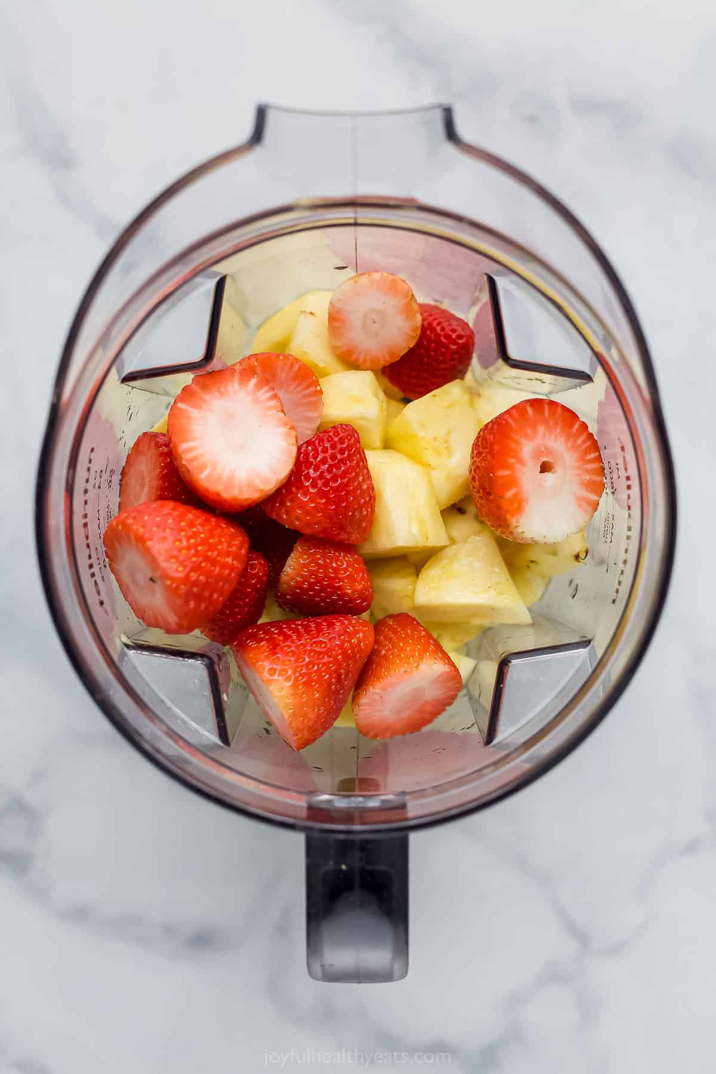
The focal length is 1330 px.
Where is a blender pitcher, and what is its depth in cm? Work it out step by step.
Position in the image: (519, 345)
Edge pixels: (346, 119), (372, 977)
Size in pixels = sqrt((372 - 346)**2 + (977 - 119)**2) = 858 px
Physical size ~ 24.6 cm
Distance = focal length * physical size / size in pixels = 1330 * 24.6 / 858 = 38.1 cm
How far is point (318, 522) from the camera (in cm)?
36.4
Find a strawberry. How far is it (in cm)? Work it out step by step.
Position in the image: (536, 472)
Edge pixels: (534, 398), (537, 543)
Size in pixels = sqrt((537 - 534)**2 + (543 - 398)**2) = 145 px
Physical size ~ 4.0 cm
Distance = focal length * physical size / size in pixels = 1330 * 4.0 / 145 = 36.7 cm
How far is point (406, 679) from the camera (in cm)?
37.0
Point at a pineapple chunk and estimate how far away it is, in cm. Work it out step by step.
Position in the image: (439, 437)
Edge pixels: (435, 391), (446, 506)
Size in pixels = sqrt((446 - 435)**2 + (506 - 391)**2) = 116 px
Physical size ~ 3.4 cm
Distance = focal length * physical size / size in pixels = 1330 * 3.4 / 116 = 39.0 cm
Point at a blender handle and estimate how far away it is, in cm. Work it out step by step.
Position in the image: (357, 907)
Edge pixels: (355, 836), (358, 983)
Size in pixels = sqrt((358 - 355)**2 + (983 - 836)**2) = 147 px
Physical size ~ 4.0 cm
Distance = focal length * physical size / size in pixels = 1330 * 4.0 / 147 = 36.2 cm
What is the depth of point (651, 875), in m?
0.450
